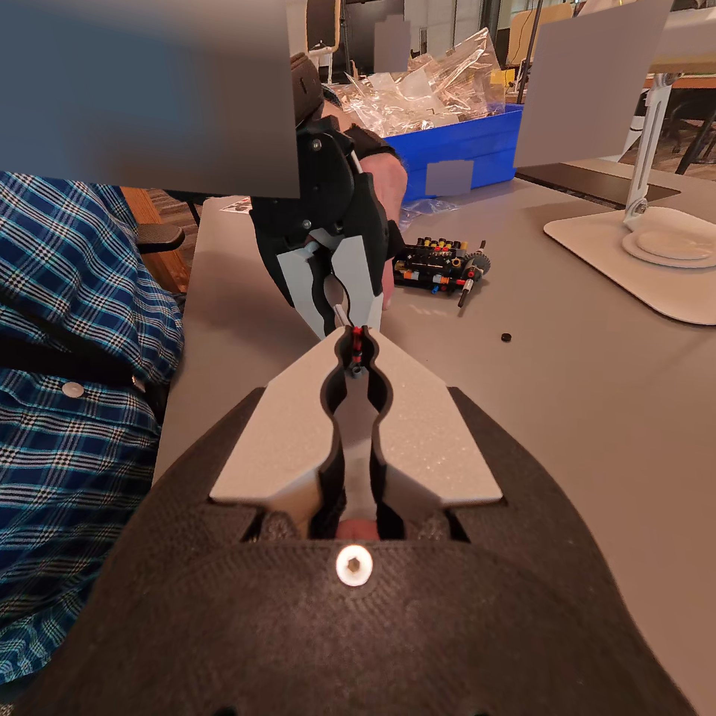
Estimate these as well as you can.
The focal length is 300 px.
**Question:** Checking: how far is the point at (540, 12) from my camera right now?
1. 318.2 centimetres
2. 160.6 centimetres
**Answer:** 2. 160.6 centimetres

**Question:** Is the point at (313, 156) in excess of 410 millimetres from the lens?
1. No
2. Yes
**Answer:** 1. No

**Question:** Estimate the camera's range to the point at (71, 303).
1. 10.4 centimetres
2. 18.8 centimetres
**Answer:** 2. 18.8 centimetres

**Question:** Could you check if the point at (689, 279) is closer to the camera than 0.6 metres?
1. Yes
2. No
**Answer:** 1. Yes

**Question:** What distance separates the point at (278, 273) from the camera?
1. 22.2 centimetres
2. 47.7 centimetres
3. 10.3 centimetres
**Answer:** 1. 22.2 centimetres

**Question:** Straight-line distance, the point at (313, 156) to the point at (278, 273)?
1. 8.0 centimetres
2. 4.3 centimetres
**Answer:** 1. 8.0 centimetres

